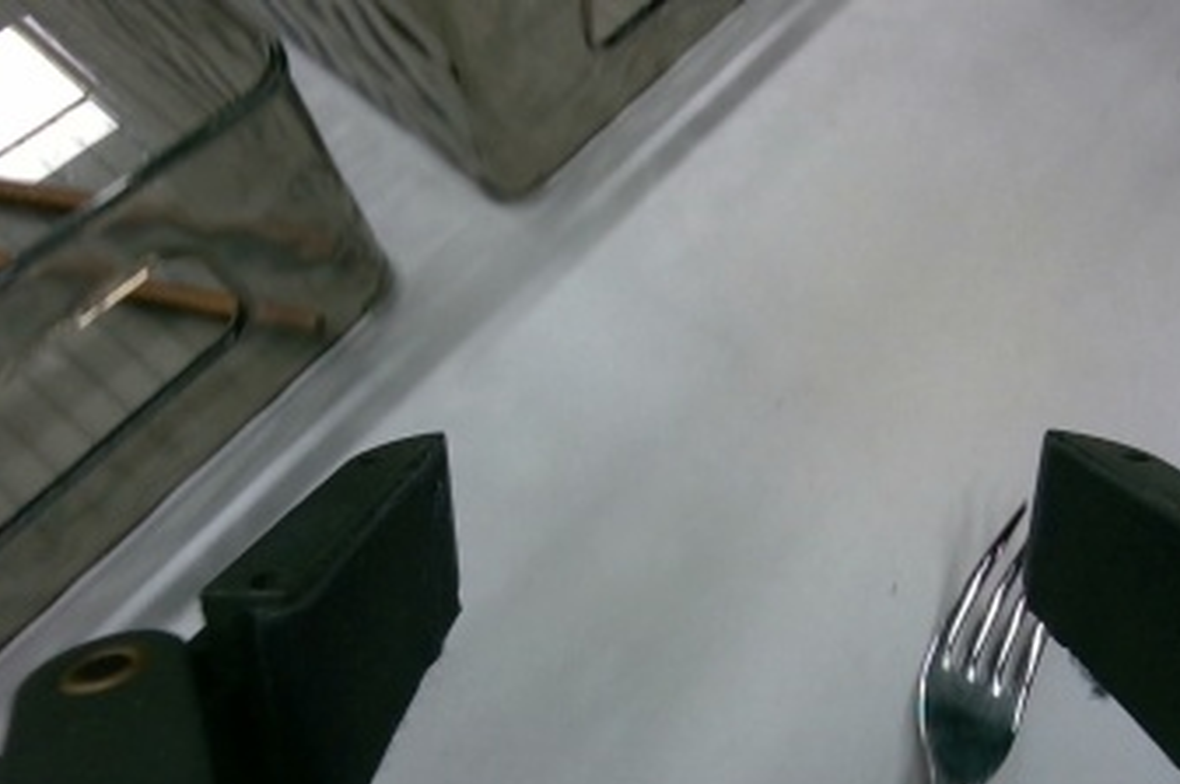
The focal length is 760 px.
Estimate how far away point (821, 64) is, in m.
0.236
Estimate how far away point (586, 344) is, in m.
0.201
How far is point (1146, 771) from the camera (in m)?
0.173
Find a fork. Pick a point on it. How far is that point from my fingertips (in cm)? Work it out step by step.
Where the fingertips would meet: pixel (747, 470), depth ~ 11.4 cm
Fork: pixel (978, 666), depth ~ 17.9 cm
Forward = object depth - fingertip depth = 17.9 - 11.4 = 6.5 cm
Right of the fingertips ~ 6.0 cm
Down from the fingertips ~ 5.1 cm
Total distance = sqrt(forward**2 + right**2 + down**2) = sqrt(6.5**2 + 6.0**2 + 5.1**2) = 10.2 cm
